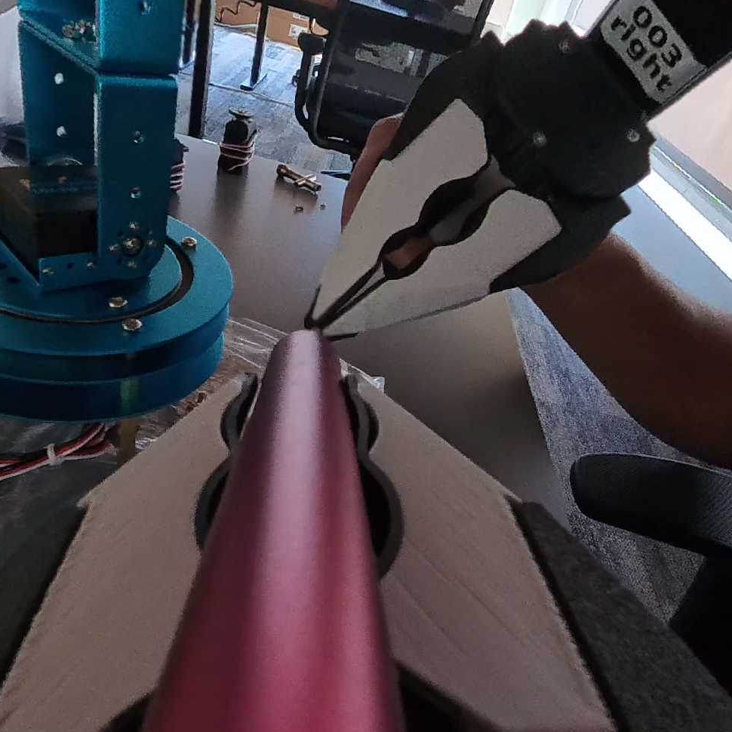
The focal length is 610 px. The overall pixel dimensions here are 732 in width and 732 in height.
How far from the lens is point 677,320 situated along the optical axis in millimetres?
370

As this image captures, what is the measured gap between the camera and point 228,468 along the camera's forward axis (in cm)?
9.8

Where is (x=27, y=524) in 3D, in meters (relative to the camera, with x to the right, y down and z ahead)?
(-0.124, 0.059, 0.206)

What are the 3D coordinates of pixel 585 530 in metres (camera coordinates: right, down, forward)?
(0.514, 0.398, 1.448)

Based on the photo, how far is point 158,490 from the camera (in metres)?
0.09

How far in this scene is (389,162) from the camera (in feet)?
0.74

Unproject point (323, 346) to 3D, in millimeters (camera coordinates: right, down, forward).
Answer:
(-11, -4, 147)

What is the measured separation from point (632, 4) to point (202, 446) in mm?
225

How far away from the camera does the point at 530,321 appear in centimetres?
236.6

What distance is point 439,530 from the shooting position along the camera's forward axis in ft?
0.29

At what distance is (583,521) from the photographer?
146.5 cm

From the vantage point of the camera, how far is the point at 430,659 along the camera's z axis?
68 millimetres

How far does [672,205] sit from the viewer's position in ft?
9.51
